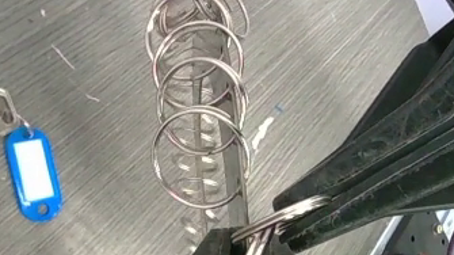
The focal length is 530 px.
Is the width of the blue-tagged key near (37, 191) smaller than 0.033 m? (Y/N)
Y

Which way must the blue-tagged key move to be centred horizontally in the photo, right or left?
right

